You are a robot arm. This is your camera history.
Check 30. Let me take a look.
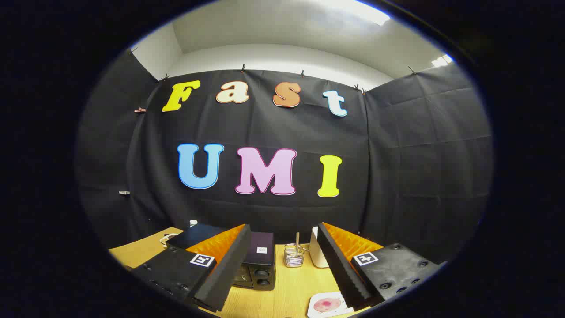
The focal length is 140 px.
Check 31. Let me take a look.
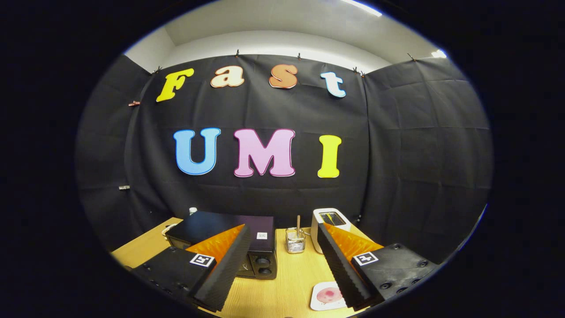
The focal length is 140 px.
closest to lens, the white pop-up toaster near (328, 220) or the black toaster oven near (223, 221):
the black toaster oven
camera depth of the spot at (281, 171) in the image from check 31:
33.9 in
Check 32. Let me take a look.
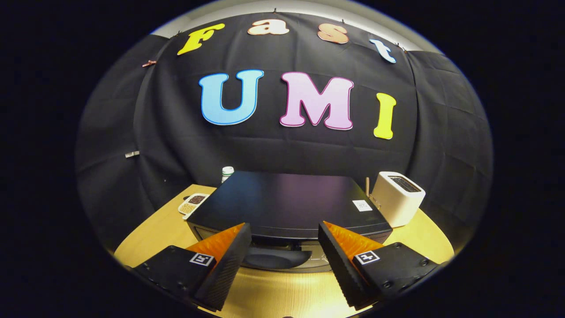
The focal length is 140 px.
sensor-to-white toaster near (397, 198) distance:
13.8 in
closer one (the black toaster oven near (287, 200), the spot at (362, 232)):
the spot at (362, 232)
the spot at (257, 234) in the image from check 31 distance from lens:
14.3 in
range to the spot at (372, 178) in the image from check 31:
38.0 in
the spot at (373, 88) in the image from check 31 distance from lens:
35.0 in
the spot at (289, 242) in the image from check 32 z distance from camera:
6.3 in
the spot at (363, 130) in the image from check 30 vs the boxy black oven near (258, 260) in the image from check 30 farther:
the spot at (363, 130) in the image from check 30
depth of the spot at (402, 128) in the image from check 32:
26.8 in
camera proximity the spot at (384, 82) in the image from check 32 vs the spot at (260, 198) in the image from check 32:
the spot at (260, 198) in the image from check 32
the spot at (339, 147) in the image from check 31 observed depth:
36.9 in
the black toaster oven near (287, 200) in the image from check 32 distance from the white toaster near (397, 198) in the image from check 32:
14.6 in
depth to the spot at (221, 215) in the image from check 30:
30.7 in
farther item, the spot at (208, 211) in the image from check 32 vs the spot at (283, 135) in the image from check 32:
the spot at (283, 135) in the image from check 32
